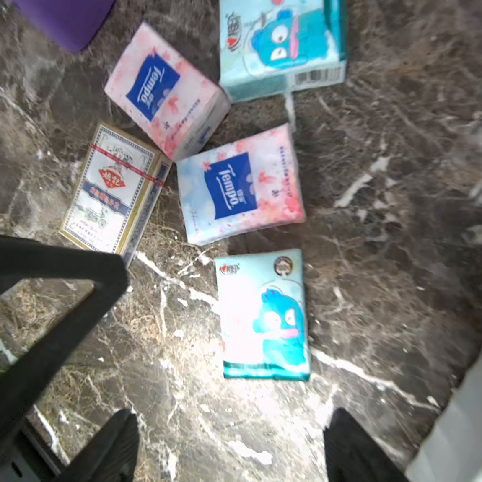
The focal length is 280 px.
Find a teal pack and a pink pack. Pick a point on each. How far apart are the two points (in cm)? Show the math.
Teal pack: at (260, 281), depth ≈ 16.6 cm
Pink pack: at (168, 97), depth ≈ 18.1 cm
Offset across the image ≈ 12.3 cm
Depth offset = 18.1 - 16.6 = 1.5 cm
Straight-line distance = sqrt(offset across the image^2 + depth offset^2) = sqrt(12.3^2 + 1.5^2) = 12.4 cm
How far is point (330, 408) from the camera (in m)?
0.184
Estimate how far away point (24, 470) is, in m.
0.253
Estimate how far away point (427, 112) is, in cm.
16.5
